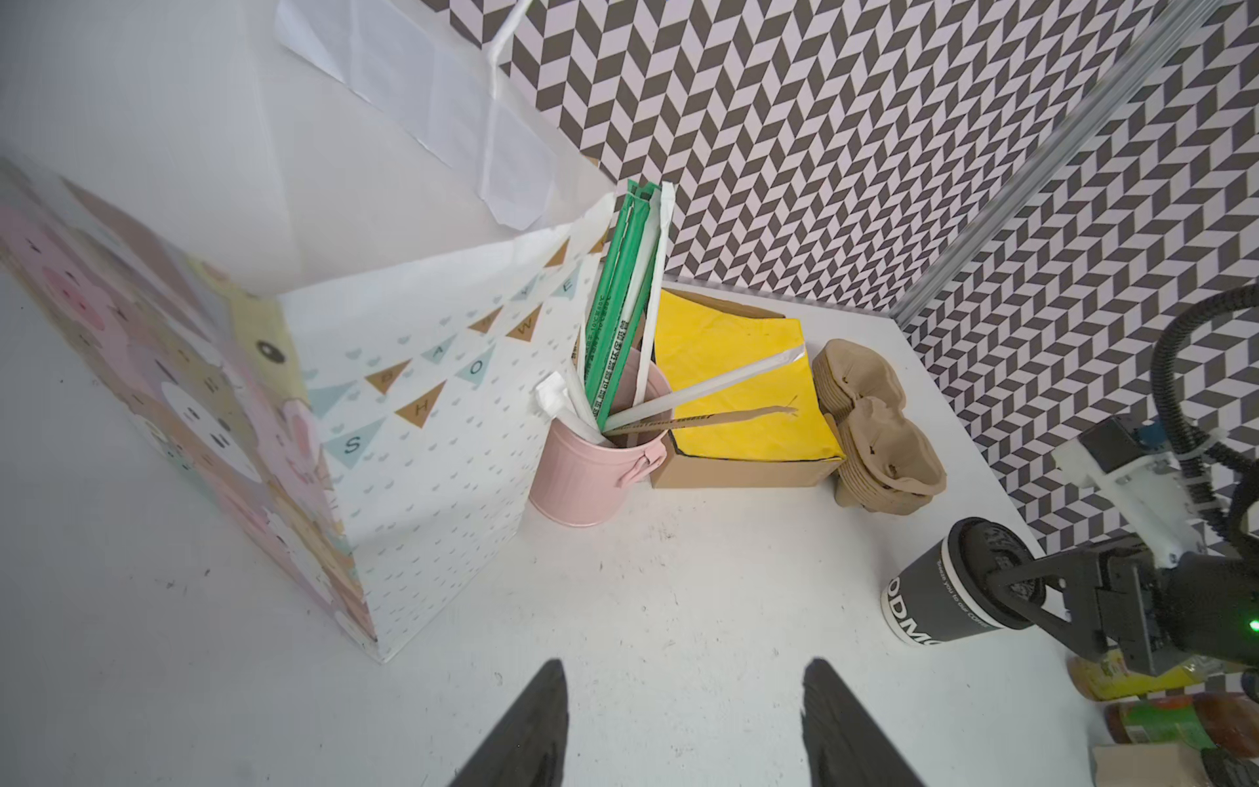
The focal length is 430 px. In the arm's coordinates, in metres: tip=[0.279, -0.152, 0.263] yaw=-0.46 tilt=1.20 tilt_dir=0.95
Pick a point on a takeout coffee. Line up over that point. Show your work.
Takeout coffee: pixel (946, 599)
Where the gripper would land: (522, 780)
Offset right in the picture ≈ 0.319 m
Offset up in the picture ≈ 0.119 m
Picture right, in the arm's axes = (cos(yaw), sin(yaw)) = (cos(-0.46), sin(-0.46)) = (0.896, -0.444)
Picture up, in the arm's axes = (-sin(yaw), cos(yaw)) = (0.444, 0.896)
Move = offset right · picture right + offset up · picture up = 0.319 · (0.896, -0.444) + 0.119 · (0.444, 0.896) = (0.339, -0.035) m
Target = tip + move = (0.279, -0.152) + (0.339, -0.035) = (0.618, -0.187) m
Length of the move = √(0.339² + (-0.035)²) = 0.341 m
Lined up before the move (within 0.02 m)? 0.341 ≥ 0.02, so no
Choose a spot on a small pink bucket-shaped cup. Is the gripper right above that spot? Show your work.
Small pink bucket-shaped cup: pixel (586, 477)
Where the gripper would land: (522, 780)
Offset right in the picture ≈ 0.003 m
Offset up in the picture ≈ 0.159 m
Picture right, in the arm's axes = (cos(yaw), sin(yaw)) = (cos(-0.46), sin(-0.46)) = (0.896, -0.444)
Picture up, in the arm's axes = (-sin(yaw), cos(yaw)) = (0.444, 0.896)
Move = offset right · picture right + offset up · picture up = 0.003 · (0.896, -0.444) + 0.159 · (0.444, 0.896) = (0.073, 0.141) m
Target = tip + move = (0.279, -0.152) + (0.073, 0.141) = (0.352, -0.011) m
Length of the move = √(0.073² + 0.141²) = 0.159 m
Lined up (within 0.02 m)? 0.159 ≥ 0.02, so no
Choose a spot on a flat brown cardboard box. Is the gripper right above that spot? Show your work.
Flat brown cardboard box: pixel (742, 469)
Where the gripper would land: (522, 780)
Offset right in the picture ≈ 0.162 m
Offset up in the picture ≈ 0.236 m
Picture right, in the arm's axes = (cos(yaw), sin(yaw)) = (cos(-0.46), sin(-0.46)) = (0.896, -0.444)
Picture up, in the arm's axes = (-sin(yaw), cos(yaw)) = (0.444, 0.896)
Move = offset right · picture right + offset up · picture up = 0.162 · (0.896, -0.444) + 0.236 · (0.444, 0.896) = (0.250, 0.140) m
Target = tip + move = (0.279, -0.152) + (0.250, 0.140) = (0.529, -0.012) m
Length of the move = √(0.250² + 0.140²) = 0.287 m
Lined up (within 0.02 m)? 0.287 ≥ 0.02, so no
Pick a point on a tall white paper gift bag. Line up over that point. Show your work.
Tall white paper gift bag: pixel (408, 443)
Where the gripper would land: (522, 780)
Offset right in the picture ≈ -0.077 m
Offset up in the picture ≈ 0.068 m
Picture right, in the arm's axes = (cos(yaw), sin(yaw)) = (cos(-0.46), sin(-0.46)) = (0.896, -0.444)
Picture up, in the arm's axes = (-sin(yaw), cos(yaw)) = (0.444, 0.896)
Move = offset right · picture right + offset up · picture up = -0.077 · (0.896, -0.444) + 0.068 · (0.444, 0.896) = (-0.039, 0.095) m
Target = tip + move = (0.279, -0.152) + (-0.039, 0.095) = (0.240, -0.057) m
Length of the move = √((-0.039)² + 0.095²) = 0.103 m
Lined up before the move (within 0.02 m)? 0.103 ≥ 0.02, so no
